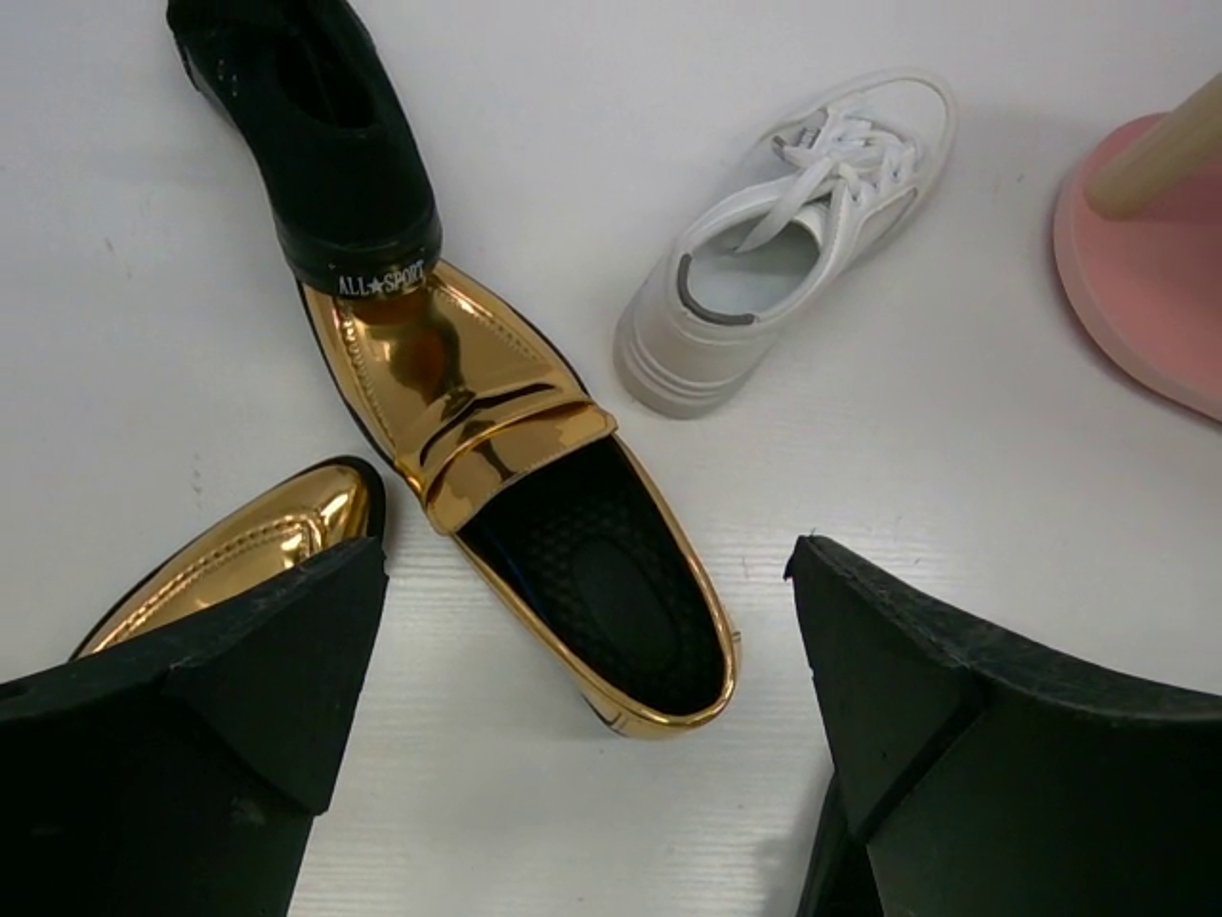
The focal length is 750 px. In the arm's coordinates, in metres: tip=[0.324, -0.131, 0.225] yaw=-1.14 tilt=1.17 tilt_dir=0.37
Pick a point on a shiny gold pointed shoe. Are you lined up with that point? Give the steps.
Shiny gold pointed shoe: at (520, 469)
Where the gripper would land, going straight down: (554, 612)
Error right in the picture: about -0.013 m
Error up in the picture: about 0.052 m
Picture right, in the arm's axes = (cos(yaw), sin(yaw)) = (cos(-1.14), sin(-1.14)) = (0.418, -0.909)
Picture up, in the arm's axes = (-sin(yaw), cos(yaw)) = (0.909, 0.418)
Move = error right * picture right + error up * picture up = -0.013 * (0.418, -0.909) + 0.052 * (0.909, 0.418) = (0.042, 0.034) m
New position = tip + move = (0.324, -0.131) + (0.042, 0.034) = (0.366, -0.097) m
Distance to move = sqrt(0.042^2 + 0.034^2) = 0.054 m
Lined up (within 0.02 m)? 0.054 >= 0.02, so no
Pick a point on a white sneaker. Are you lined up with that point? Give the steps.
White sneaker: at (837, 176)
Where the gripper would land, going straight down: (554, 612)
Error right in the picture: about 0.122 m
Error up in the picture: about 0.189 m
Picture right, in the arm's axes = (cos(yaw), sin(yaw)) = (cos(-1.14), sin(-1.14)) = (0.418, -0.909)
Picture up, in the arm's axes = (-sin(yaw), cos(yaw)) = (0.909, 0.418)
Move = error right * picture right + error up * picture up = 0.122 * (0.418, -0.909) + 0.189 * (0.909, 0.418) = (0.223, -0.032) m
New position = tip + move = (0.324, -0.131) + (0.223, -0.032) = (0.547, -0.163) m
Distance to move = sqrt(0.223^2 + (-0.032)^2) = 0.225 m
Lined up (within 0.02 m)? 0.225 >= 0.02, so no
